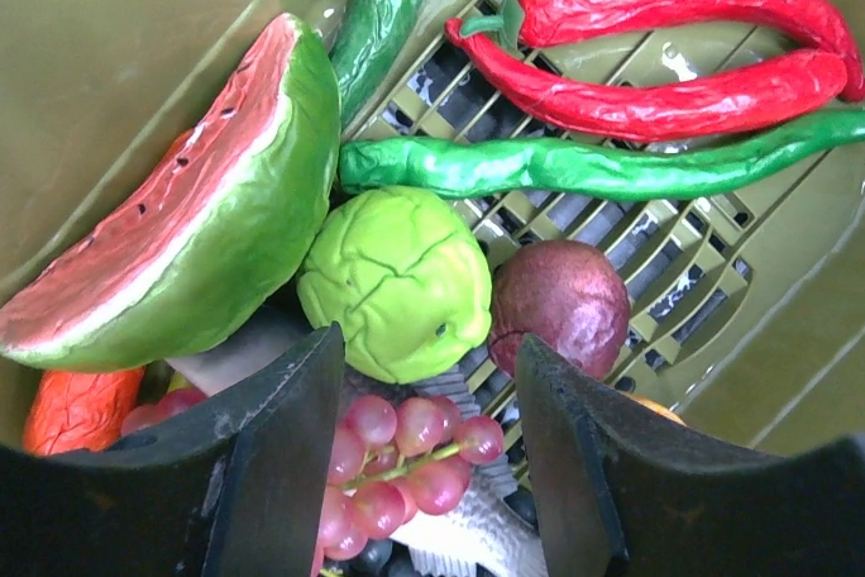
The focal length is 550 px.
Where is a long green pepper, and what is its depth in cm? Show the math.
Position in the image: (359, 38)
Endpoints: (341, 26), (398, 52)
Size in pixels = √((398 − 341)² + (52 − 26)²) = 63 px
Actual size ≈ 2.3 cm
Distance from the camera = focal length × actual size ÷ size in pixels = 550 × 2.3 ÷ 63 = 20.1 cm
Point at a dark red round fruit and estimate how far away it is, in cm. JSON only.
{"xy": [560, 299], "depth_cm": 19.3}
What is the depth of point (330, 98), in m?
0.183
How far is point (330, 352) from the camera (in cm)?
14.1
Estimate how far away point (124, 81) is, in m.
0.159
